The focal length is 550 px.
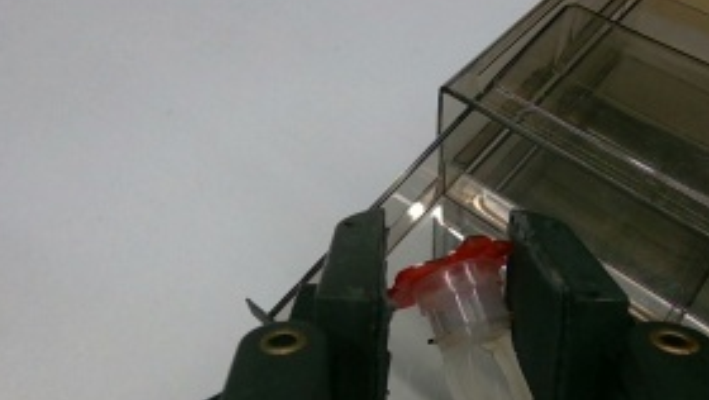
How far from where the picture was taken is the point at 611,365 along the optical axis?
2.76 inches

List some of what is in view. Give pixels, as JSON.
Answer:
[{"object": "small red-capped clear tube", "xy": [472, 330]}, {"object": "smoky box", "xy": [677, 110]}]

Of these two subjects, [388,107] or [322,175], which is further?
[388,107]

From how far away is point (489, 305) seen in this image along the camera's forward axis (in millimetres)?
90

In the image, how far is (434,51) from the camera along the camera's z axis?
1.004ft

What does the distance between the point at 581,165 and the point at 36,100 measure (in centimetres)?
29.4

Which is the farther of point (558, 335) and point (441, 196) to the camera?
point (441, 196)

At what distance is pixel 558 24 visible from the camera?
0.535 ft

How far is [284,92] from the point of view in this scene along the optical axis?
299mm

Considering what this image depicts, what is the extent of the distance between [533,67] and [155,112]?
209 millimetres

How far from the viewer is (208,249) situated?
0.812 ft

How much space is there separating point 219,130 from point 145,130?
0.126 ft

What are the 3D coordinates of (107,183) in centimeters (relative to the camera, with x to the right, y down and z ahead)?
(-11.8, -0.8, 27.6)

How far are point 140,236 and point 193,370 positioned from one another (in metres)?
0.07

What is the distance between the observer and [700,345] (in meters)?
0.07

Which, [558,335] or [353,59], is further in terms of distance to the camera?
[353,59]

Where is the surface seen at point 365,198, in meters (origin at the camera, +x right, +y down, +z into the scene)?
(0.006, 0.000, 0.254)

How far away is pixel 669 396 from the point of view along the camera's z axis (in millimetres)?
57
